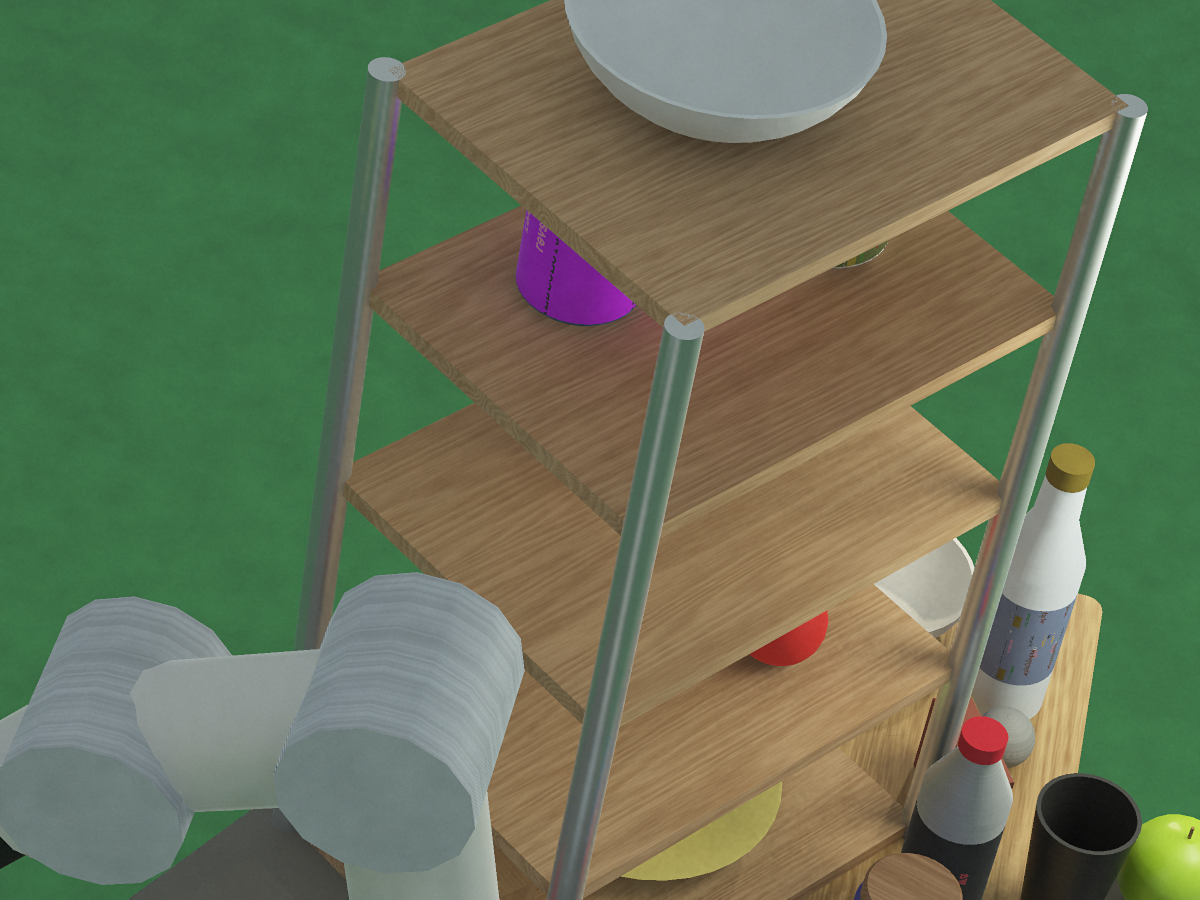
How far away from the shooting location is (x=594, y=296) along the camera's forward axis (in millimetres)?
2287

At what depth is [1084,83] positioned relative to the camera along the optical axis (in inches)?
89.86

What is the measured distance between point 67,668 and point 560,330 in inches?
15.45

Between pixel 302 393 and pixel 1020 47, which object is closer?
pixel 1020 47

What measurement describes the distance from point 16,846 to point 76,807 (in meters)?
0.065

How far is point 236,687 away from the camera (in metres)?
2.011

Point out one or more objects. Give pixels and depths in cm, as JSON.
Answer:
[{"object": "bowl", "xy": [731, 60], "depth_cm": 224.5}]

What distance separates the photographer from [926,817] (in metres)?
2.565

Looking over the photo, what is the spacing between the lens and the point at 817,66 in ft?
7.337

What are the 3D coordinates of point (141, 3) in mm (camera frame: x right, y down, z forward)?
(-513, -499, 4457)

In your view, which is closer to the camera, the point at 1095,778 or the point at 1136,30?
the point at 1095,778

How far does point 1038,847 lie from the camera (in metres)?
2.607

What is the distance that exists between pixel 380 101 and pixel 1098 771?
5.874 ft

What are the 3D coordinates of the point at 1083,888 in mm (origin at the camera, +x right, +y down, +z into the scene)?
(316, 287, 2608)

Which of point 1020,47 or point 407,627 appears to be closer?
point 407,627

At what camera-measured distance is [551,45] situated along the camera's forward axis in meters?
2.238

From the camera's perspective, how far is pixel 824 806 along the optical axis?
269.8 cm

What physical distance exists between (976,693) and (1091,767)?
1.060 metres
